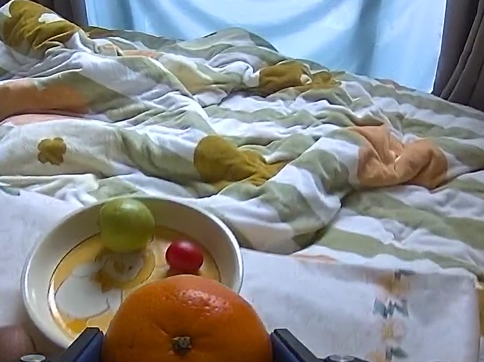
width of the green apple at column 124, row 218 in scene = 52 millimeters
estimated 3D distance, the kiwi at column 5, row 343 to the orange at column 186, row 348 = 267 millimeters
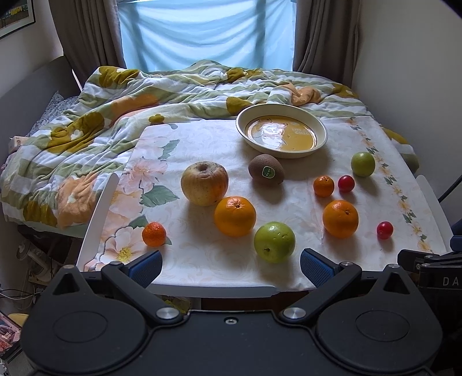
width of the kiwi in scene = 58 millimeters
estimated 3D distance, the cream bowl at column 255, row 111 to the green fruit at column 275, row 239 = 348 millimeters
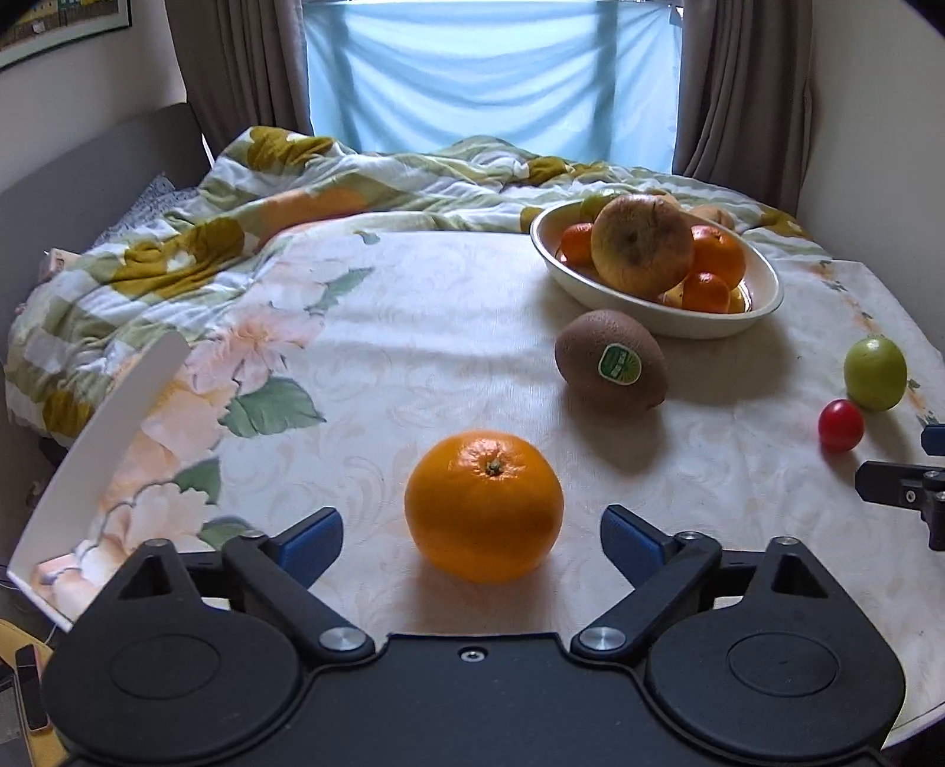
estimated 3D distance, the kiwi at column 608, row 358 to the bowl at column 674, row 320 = 68 millimeters
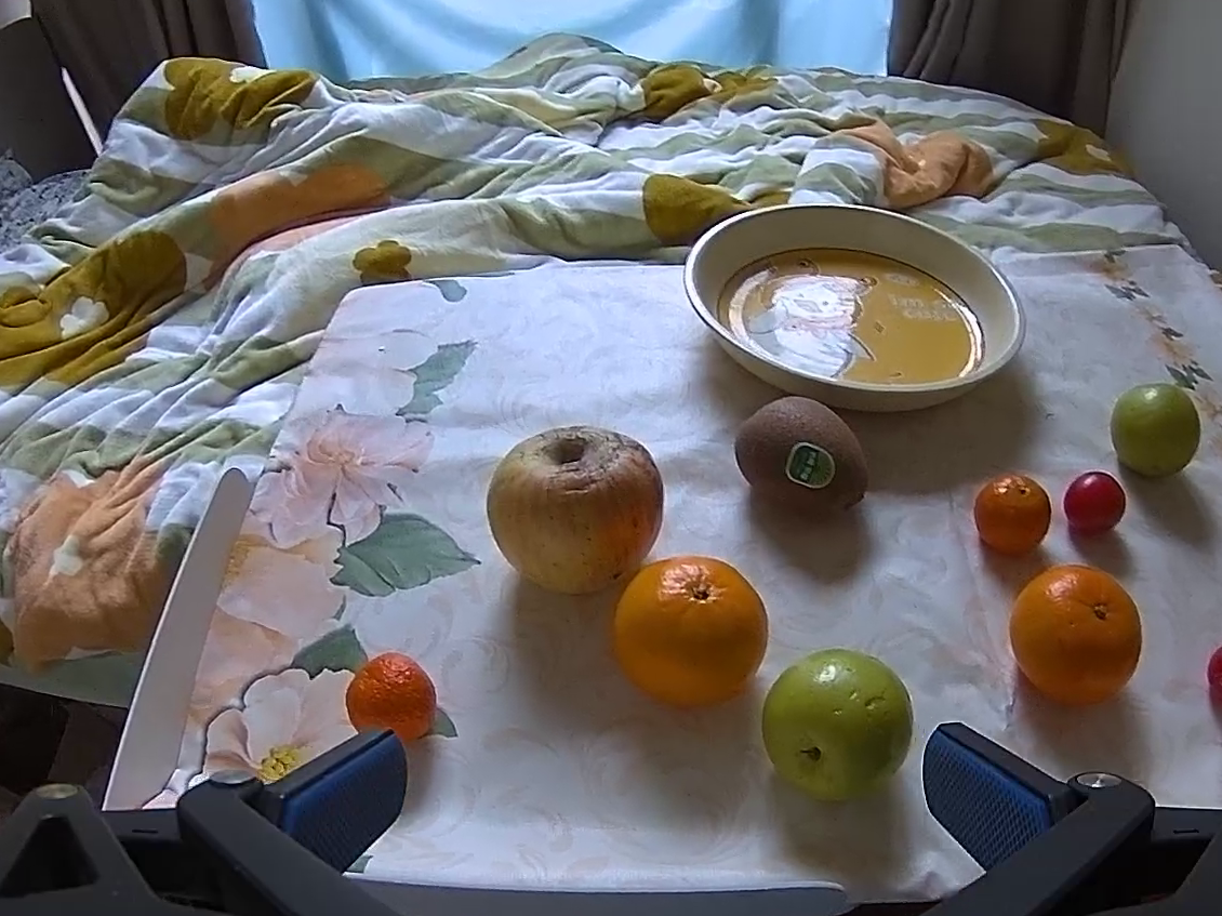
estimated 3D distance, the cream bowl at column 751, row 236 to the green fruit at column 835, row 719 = 346 millimeters
